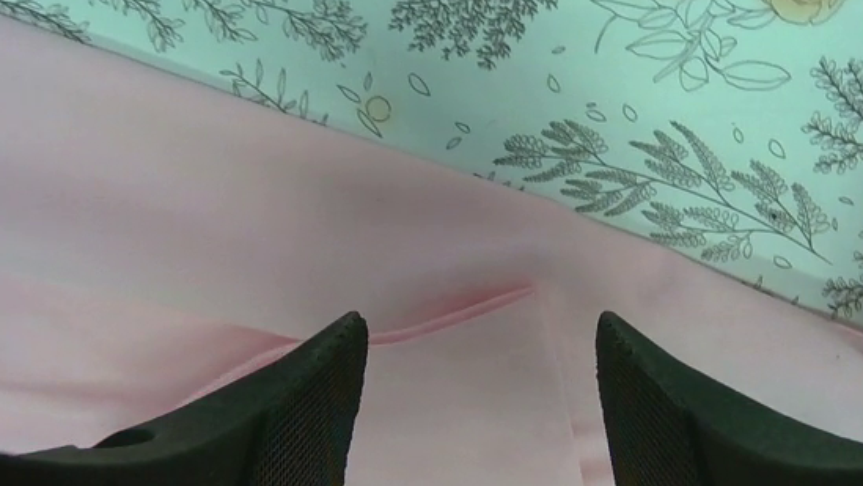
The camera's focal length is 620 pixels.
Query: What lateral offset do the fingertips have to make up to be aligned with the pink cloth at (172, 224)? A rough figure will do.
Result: left: 10 centimetres
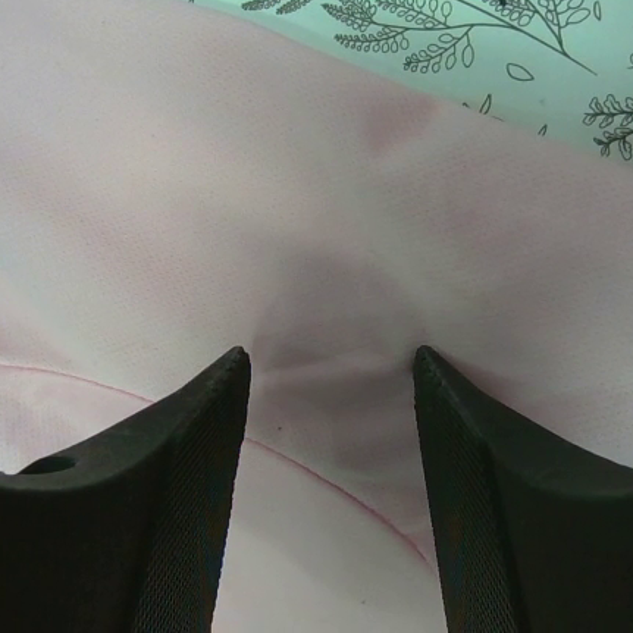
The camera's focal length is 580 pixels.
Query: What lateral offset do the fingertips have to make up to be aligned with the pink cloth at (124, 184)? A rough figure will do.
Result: left: 6 centimetres
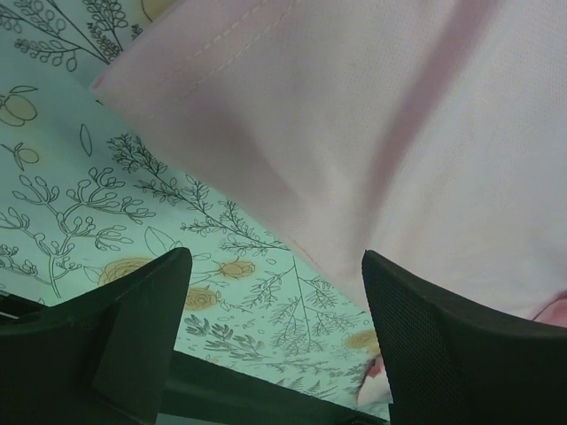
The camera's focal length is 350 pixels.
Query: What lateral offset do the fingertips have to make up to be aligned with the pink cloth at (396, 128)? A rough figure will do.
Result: right: 5 centimetres
